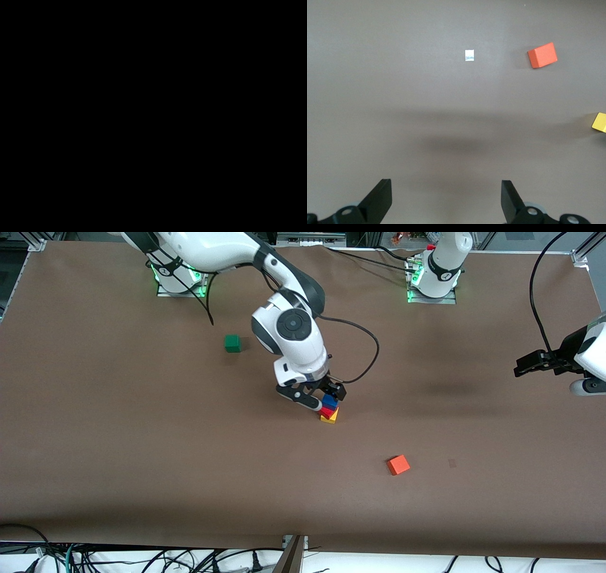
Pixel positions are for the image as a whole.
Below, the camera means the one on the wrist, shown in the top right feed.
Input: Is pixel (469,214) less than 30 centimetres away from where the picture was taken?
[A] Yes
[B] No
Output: [B] No
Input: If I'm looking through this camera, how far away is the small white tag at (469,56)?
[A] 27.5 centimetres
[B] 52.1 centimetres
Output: [B] 52.1 centimetres
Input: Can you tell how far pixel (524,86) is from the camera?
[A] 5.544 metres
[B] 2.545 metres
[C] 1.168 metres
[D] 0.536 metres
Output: [D] 0.536 metres
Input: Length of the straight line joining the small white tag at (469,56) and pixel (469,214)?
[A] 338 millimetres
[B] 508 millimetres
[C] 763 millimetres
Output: [B] 508 millimetres
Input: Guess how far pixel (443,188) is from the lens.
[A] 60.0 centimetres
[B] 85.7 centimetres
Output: [A] 60.0 centimetres
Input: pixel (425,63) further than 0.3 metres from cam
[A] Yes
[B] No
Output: [A] Yes
